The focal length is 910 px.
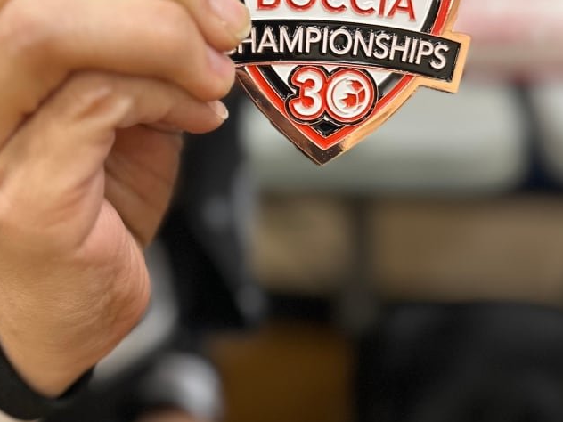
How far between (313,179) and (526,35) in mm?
310

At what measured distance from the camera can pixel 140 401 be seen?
790 millimetres

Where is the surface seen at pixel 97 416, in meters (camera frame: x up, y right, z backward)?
(-0.16, -0.14, -0.71)

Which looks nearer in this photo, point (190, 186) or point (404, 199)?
point (190, 186)

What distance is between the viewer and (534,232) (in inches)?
61.4

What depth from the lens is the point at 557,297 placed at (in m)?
1.57

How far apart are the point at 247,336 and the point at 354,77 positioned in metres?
1.26

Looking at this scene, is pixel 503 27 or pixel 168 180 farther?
pixel 503 27

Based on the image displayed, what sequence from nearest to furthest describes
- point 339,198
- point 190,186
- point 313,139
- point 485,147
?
point 313,139 → point 190,186 → point 485,147 → point 339,198

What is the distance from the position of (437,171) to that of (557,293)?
63 centimetres

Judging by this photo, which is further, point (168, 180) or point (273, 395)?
point (273, 395)

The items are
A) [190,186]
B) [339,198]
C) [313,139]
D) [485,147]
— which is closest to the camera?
[313,139]

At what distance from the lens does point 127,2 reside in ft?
0.88

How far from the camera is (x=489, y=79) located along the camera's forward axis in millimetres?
1139

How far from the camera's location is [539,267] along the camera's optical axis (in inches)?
61.6

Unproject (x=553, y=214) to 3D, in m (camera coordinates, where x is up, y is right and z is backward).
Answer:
(0.00, 0.45, -1.57)

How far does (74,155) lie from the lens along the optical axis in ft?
0.92

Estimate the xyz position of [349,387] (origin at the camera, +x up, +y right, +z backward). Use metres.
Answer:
(-0.25, 0.10, -1.35)

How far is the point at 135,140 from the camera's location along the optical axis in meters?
0.34

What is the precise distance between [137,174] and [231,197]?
0.42 meters

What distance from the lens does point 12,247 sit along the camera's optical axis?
11.8 inches

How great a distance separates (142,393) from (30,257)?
508mm

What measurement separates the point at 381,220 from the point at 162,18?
1321mm
